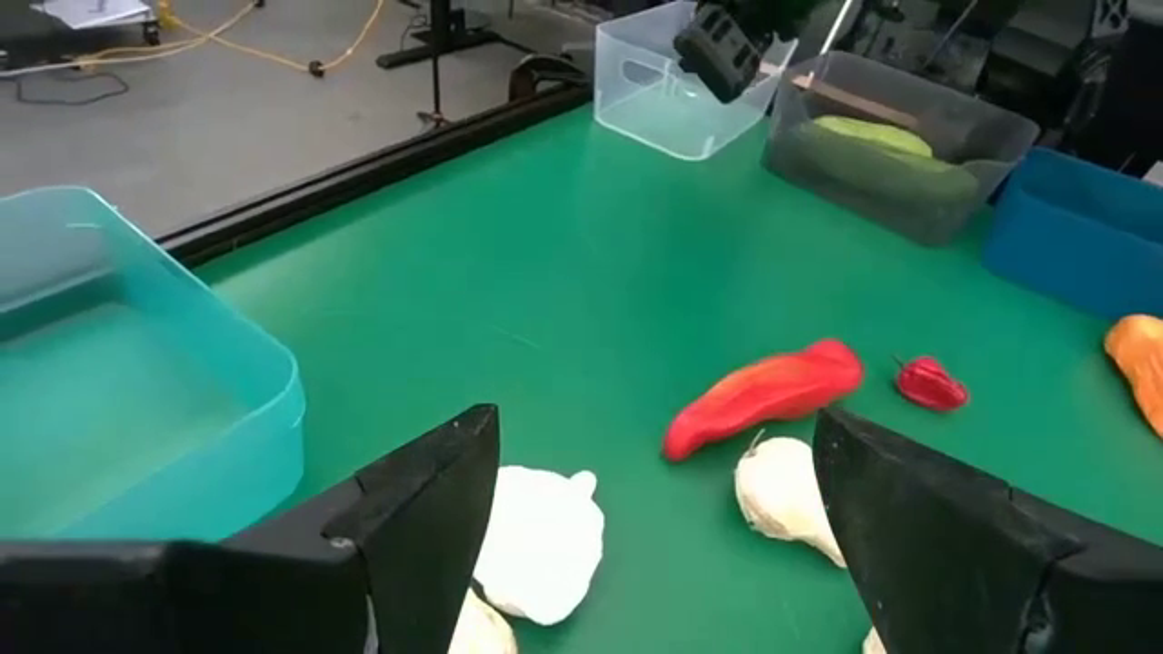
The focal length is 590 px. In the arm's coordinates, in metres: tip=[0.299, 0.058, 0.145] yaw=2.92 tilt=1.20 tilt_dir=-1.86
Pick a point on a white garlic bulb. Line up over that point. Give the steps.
White garlic bulb: at (776, 489)
Spot straight below the gripper: below the picture
Gap right in the picture ≈ 0.092 m
Gap up in the picture ≈ 0.076 m
Picture right, in the arm's axes = (cos(yaw), sin(yaw)) = (cos(2.92), sin(2.92)) = (-0.976, 0.220)
Picture up, in the arm's axes = (-sin(yaw), cos(yaw)) = (-0.220, -0.976)
Move = gap right × picture right + gap up × picture up = 0.092 × (-0.976, 0.220) + 0.076 × (-0.220, -0.976) = (-0.107, -0.054) m
Goal = tip + move = (0.299, 0.058) + (-0.107, -0.054) = (0.192, 0.004) m
Length of the move = √((-0.107)² + (-0.054)²) = 0.120 m
Lined up to begin with (within 0.02 m)? 0.120 ≥ 0.02, so no
